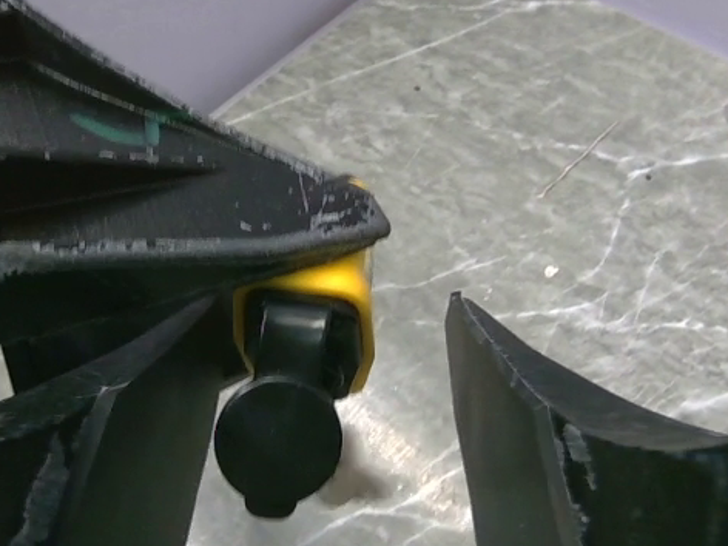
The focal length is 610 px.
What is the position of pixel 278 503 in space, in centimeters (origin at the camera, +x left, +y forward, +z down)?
(1.5, 10.5, 3.9)

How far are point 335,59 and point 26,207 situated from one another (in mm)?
520

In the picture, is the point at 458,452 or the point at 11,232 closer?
the point at 11,232

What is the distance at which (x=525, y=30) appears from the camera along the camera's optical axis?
57.1cm

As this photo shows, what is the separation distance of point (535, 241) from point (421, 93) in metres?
0.180

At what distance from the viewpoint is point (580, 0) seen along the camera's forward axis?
1.907 ft

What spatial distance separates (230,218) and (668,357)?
0.387 meters

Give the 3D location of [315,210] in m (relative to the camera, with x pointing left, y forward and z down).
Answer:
(0.010, 0.121, -0.013)

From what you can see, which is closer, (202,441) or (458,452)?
(202,441)

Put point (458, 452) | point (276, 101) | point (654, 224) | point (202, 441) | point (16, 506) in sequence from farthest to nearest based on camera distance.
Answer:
point (276, 101)
point (654, 224)
point (458, 452)
point (202, 441)
point (16, 506)

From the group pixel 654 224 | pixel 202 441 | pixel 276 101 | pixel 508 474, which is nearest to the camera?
pixel 508 474

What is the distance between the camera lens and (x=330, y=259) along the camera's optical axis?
0.122m

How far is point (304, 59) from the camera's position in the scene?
1.921 ft

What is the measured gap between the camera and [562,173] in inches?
19.37

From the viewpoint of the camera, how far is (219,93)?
59.4 centimetres

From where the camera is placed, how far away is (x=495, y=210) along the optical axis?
0.482 meters

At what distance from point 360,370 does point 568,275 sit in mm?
358

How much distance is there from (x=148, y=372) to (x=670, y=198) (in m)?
0.468

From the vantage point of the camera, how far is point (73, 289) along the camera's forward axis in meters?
0.089

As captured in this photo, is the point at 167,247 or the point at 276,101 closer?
the point at 167,247

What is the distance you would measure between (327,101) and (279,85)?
0.178 feet

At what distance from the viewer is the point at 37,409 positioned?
0.080m

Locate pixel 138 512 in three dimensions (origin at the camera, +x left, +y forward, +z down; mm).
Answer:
(34, 92, 36)
